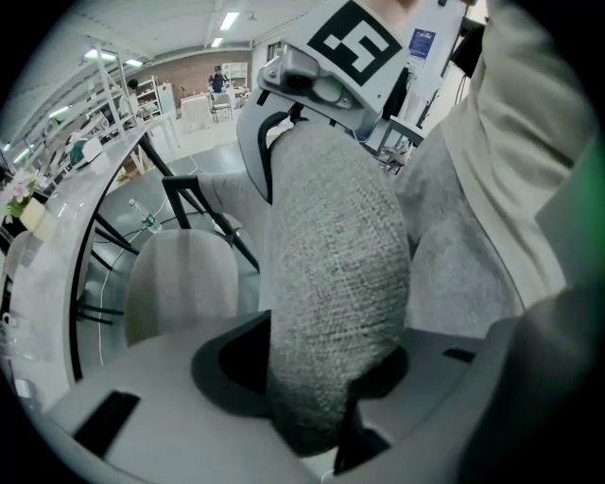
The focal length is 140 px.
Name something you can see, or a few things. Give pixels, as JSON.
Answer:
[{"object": "chair", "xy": [333, 246]}]

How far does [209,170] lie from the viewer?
1268 mm

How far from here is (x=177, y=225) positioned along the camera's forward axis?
893 millimetres

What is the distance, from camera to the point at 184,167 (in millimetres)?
1262

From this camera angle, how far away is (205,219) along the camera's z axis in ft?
3.192
